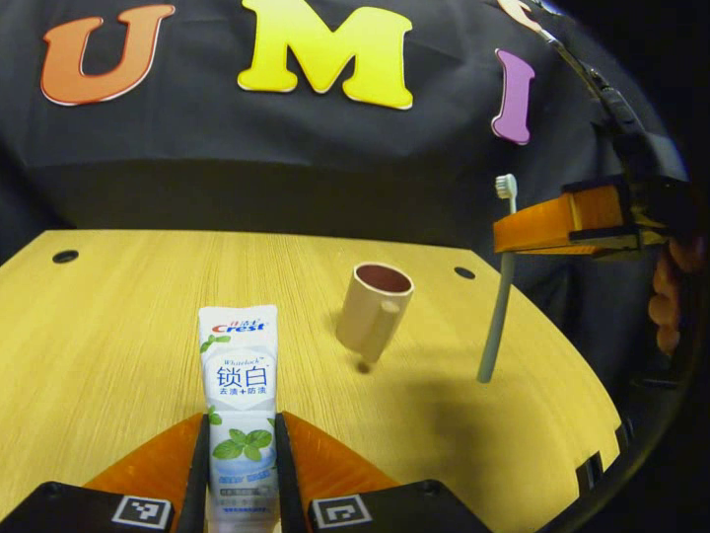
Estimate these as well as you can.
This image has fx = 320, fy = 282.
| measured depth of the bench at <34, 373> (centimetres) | 15.8 |
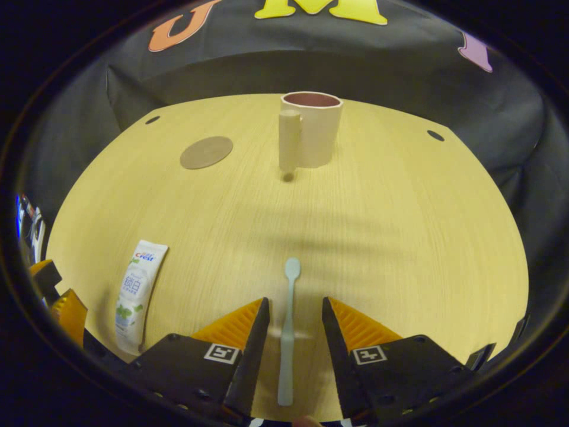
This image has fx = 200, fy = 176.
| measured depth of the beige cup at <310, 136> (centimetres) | 22.3 |
